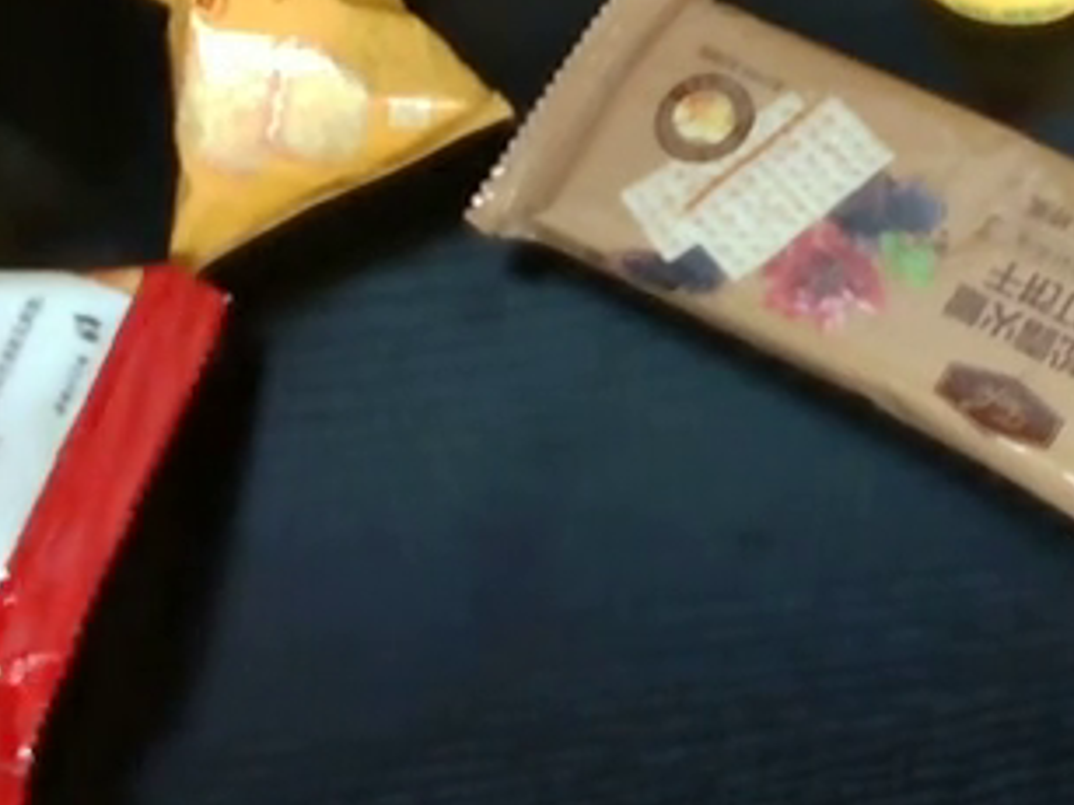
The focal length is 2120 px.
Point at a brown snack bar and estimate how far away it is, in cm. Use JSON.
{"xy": [907, 250], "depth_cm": 35.9}
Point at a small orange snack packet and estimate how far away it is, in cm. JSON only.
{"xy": [320, 89], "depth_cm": 38.9}
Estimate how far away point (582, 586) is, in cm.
36.6
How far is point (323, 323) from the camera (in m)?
0.397
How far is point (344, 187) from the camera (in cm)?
39.6
